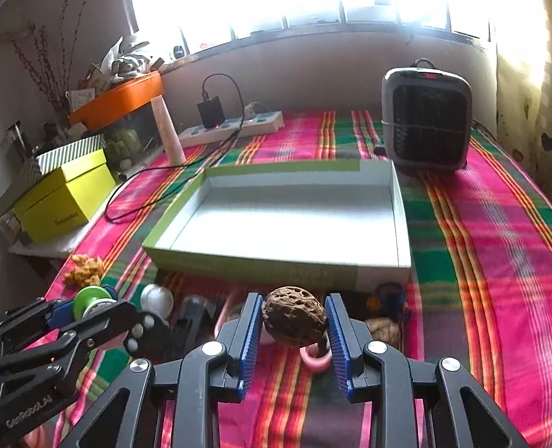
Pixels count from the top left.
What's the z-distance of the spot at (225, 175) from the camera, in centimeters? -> Estimated at 31.9 centimeters.
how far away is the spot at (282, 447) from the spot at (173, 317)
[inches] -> Around 5.5 inches.
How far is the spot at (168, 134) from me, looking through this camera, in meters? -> About 0.415 meters.
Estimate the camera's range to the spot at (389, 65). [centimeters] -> Roughly 45.6 centimeters from the viewpoint.
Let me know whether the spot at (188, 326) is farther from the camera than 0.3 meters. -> No
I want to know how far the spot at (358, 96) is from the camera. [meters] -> I'd estimate 0.522 meters.
